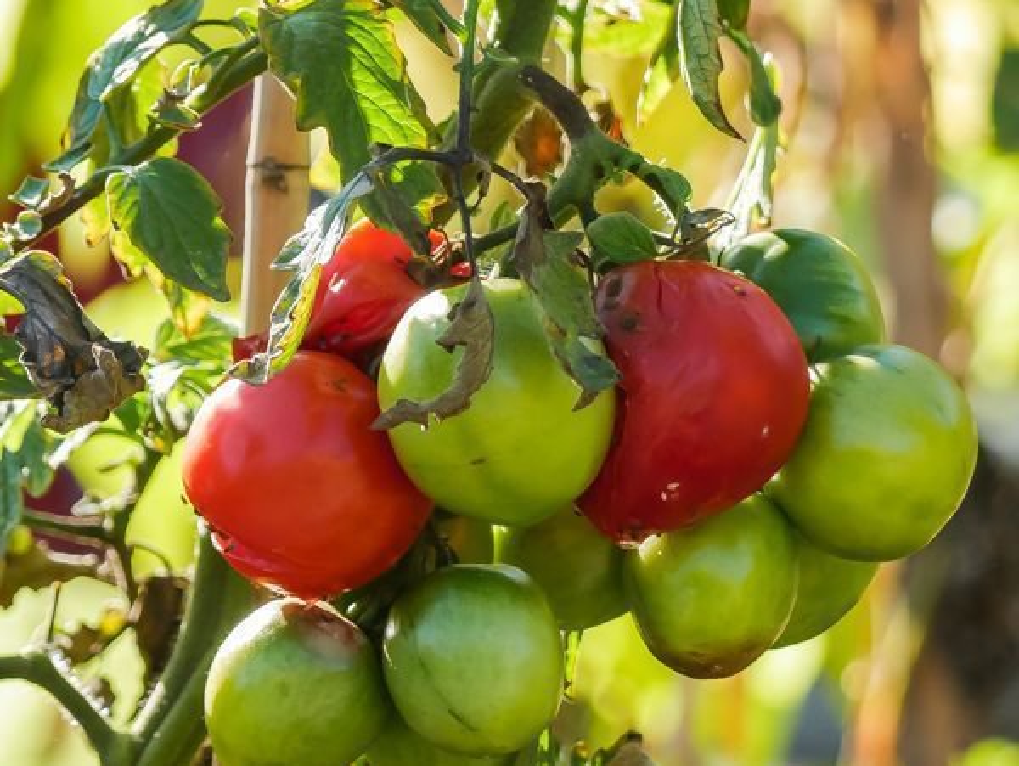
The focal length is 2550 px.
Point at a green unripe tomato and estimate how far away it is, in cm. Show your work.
Location: (500, 418)
Opposite edges: (416, 303), (561, 506)
Size in pixels = √((561 - 416)² + (506 - 303)²) = 249 px
True size ≈ 6.4 cm
Distance from the camera = focal length × true size / size in pixels = 2550 × 6.4 / 249 = 65.5 cm
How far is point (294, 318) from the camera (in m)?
0.648
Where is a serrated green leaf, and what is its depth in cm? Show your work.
Location: (303, 281)
Opposite edges: (255, 383), (359, 174)
Size in pixels = √((359 - 255)² + (383 - 174)²) = 233 px
True size ≈ 5.9 cm
Distance from the camera = focal length × true size / size in pixels = 2550 × 5.9 / 233 = 64.6 cm
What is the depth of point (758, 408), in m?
0.673
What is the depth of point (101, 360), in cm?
69.8
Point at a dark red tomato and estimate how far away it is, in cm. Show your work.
Location: (692, 394)
Opposite edges: (668, 530), (715, 269)
Size in pixels = √((715 - 668)² + (530 - 269)²) = 265 px
True size ≈ 7.0 cm
Distance from the camera = focal length × true size / size in pixels = 2550 × 7.0 / 265 = 67.4 cm
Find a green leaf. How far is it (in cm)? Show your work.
Location: (562, 299)
Opposite edges: (532, 185), (596, 394)
Size in pixels = √((596 - 532)² + (394 - 185)²) = 219 px
True size ≈ 5.5 cm
Distance from the camera = focal length × true size / size in pixels = 2550 × 5.5 / 219 = 64.0 cm
